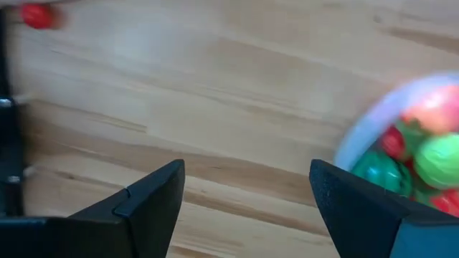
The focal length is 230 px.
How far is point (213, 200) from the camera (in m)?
0.321
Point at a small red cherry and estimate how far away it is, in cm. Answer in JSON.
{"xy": [37, 15], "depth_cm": 23.8}
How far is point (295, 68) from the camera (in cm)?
25.0
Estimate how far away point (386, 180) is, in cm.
22.6
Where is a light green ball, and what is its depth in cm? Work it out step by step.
Location: (437, 155)
Endpoints: (436, 136), (436, 188)
Span in the image = 188 - 136 = 52 px
True span ≈ 5.0 cm
Depth = focal length * true span / span in the image = 230 * 5.0 / 52 = 22.1 cm
